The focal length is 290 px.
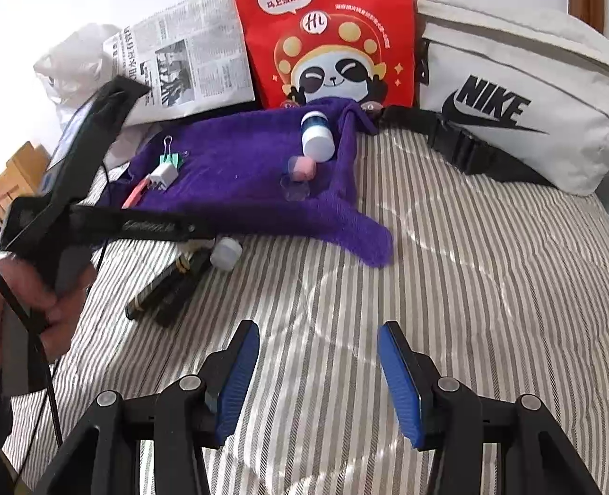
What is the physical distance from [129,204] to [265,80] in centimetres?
25.8

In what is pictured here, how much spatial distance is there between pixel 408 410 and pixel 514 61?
0.340 m

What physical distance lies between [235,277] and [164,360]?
0.309 feet

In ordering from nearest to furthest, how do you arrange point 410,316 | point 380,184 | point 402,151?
point 410,316 < point 380,184 < point 402,151

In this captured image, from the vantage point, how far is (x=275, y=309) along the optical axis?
0.717ft

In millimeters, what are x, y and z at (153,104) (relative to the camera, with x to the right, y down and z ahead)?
(-245, -229, 384)

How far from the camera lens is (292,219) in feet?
0.800

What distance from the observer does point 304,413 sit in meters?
0.161

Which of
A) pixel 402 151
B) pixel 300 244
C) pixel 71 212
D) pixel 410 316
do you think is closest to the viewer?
pixel 71 212

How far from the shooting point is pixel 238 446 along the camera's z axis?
0.151 m

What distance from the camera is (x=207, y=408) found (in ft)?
0.227

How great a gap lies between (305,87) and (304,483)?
1.415 ft

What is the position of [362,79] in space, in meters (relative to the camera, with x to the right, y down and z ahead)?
(0.076, -0.229, 0.343)

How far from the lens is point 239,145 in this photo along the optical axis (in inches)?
15.61

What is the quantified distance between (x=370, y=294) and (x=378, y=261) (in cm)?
2.7

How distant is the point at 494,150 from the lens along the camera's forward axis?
0.255 m

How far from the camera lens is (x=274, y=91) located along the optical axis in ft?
1.252

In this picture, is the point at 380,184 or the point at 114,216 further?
the point at 380,184

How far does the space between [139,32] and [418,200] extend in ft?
1.611

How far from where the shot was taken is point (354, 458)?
137 millimetres

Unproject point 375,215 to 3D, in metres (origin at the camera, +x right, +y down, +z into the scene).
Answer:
(0.065, -0.029, 0.264)

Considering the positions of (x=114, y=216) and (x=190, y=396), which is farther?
(x=114, y=216)
